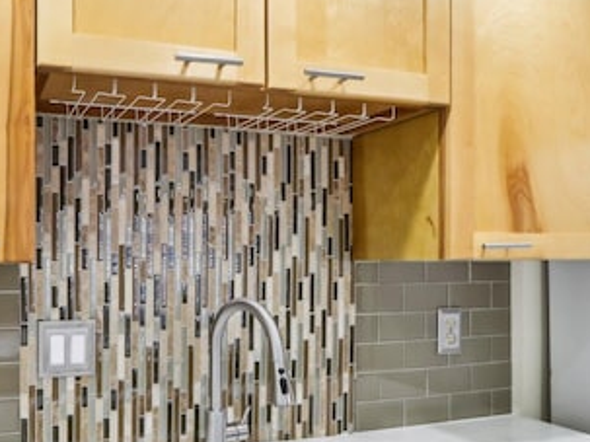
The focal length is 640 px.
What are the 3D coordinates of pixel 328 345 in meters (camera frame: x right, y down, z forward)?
(0.07, 0.31, 1.63)

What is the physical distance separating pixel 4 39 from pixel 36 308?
0.57 meters

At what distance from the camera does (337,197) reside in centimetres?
165

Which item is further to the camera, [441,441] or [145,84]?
[441,441]

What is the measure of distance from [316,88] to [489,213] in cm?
47

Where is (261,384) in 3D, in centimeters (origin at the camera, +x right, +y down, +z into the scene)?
(-8, 39, 153)

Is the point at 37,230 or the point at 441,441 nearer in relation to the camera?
the point at 37,230

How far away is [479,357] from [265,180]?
0.80 meters

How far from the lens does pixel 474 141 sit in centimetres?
141

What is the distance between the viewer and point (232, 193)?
1.51 metres

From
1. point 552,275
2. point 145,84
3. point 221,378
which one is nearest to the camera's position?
point 145,84

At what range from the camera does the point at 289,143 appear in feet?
5.22

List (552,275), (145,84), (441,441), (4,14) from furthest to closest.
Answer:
(552,275)
(441,441)
(145,84)
(4,14)

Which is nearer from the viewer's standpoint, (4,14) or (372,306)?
(4,14)

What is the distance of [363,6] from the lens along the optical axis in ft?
4.26

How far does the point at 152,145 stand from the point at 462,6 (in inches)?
27.0

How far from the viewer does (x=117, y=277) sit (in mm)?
1358

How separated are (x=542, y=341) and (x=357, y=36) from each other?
1.12 meters

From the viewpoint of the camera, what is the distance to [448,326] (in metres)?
1.81

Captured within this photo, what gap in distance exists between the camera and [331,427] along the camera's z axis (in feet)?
5.33

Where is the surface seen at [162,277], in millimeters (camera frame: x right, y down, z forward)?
(-298, 126, 1412)

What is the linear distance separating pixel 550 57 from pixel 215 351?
0.95 meters

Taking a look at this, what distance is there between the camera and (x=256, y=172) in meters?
1.54
